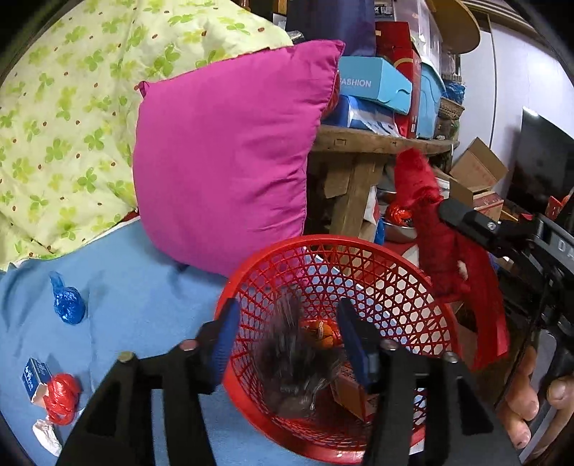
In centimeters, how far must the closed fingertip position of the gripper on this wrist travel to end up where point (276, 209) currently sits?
15.3

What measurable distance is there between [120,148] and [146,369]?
869 mm

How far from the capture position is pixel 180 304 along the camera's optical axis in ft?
1.072

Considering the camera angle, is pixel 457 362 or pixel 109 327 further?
pixel 109 327

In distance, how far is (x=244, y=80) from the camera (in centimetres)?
19.8

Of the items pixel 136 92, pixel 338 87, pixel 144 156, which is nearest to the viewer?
pixel 144 156

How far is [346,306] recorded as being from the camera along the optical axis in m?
0.109

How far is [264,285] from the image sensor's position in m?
0.235

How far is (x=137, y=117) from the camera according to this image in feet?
1.580

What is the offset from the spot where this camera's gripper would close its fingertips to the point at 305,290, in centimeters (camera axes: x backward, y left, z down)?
(-15.9, -2.6, 2.5)

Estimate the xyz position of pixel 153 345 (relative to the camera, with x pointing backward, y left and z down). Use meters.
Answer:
(-0.258, 0.197, 0.147)

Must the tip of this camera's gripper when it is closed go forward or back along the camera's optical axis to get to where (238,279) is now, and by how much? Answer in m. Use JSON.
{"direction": "forward", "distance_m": 0.065}

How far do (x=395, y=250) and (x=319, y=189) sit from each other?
87.3 cm

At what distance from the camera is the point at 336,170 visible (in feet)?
1.390

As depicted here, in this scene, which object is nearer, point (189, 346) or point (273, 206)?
point (189, 346)

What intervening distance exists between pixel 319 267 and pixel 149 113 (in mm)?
367

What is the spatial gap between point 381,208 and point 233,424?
1.178 meters

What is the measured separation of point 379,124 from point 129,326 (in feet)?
2.253

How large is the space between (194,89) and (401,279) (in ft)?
1.211

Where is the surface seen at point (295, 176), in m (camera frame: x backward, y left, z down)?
(-0.247, -0.010, -0.081)

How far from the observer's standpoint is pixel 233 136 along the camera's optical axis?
0.221m

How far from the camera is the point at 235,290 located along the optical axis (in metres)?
0.186

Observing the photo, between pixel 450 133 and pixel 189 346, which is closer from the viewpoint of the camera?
pixel 189 346

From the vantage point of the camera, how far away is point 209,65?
22.9 cm

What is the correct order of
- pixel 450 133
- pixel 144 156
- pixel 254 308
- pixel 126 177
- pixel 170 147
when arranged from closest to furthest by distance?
pixel 254 308 < pixel 170 147 < pixel 144 156 < pixel 126 177 < pixel 450 133

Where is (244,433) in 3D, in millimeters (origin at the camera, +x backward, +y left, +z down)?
(-180, 47, 212)

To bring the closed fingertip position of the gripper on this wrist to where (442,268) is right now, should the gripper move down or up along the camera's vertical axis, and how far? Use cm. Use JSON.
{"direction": "up", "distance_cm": 2.0}
